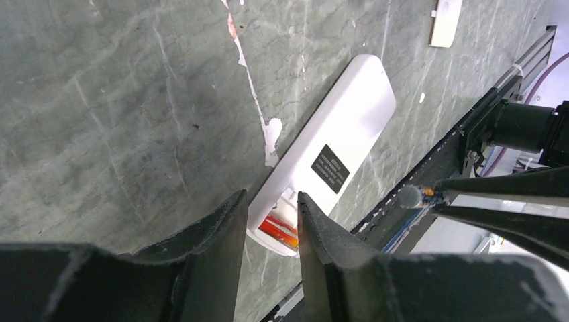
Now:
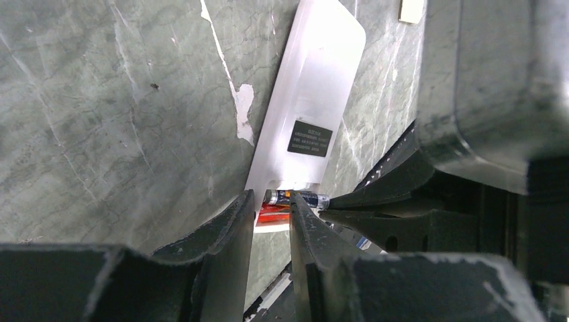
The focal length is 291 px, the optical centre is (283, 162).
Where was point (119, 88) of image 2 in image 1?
[167, 130]
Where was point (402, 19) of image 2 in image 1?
[432, 44]
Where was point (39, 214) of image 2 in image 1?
[101, 234]
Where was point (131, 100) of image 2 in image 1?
[176, 139]
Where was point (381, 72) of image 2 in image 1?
[408, 96]
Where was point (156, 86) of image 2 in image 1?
[196, 127]
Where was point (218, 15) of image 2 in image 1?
[253, 61]
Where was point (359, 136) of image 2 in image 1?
[382, 158]
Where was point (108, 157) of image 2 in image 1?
[155, 187]
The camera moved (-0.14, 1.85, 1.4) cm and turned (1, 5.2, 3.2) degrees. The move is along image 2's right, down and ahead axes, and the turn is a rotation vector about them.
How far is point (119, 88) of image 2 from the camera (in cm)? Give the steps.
Same point in image 1: (167, 130)
Lens distortion: small
With the camera's turn undone = (167, 130) rotated by (-1, -5.2, -3.2) degrees = (134, 141)
Disparity in y = 141 − 88 = 53 px
Pixels from centre = 141 − 162 = -21 px
Depth = (focal length × move down − pixels from centre × move ahead) ÷ disparity = (291 × 1.85 − (-21) × 1.4) ÷ 53 = (538.35 − (-29.4)) ÷ 53 = 567.75 ÷ 53 = 10.7 cm
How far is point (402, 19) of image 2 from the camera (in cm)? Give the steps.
Same point in image 1: (432, 44)
Lens distortion: small
With the camera's turn undone = (432, 44) rotated by (-1, -5.2, -3.2) degrees = (393, 47)
Disparity in y = 47 − 19 = 28 px
Pixels from centre = 47 − 162 = -115 px
Depth = (focal length × move down − pixels from centre × move ahead) ÷ disparity = (291 × 1.85 − (-115) × 1.4) ÷ 28 = (538.35 − (-161)) ÷ 28 = 699.35 ÷ 28 = 25.0 cm
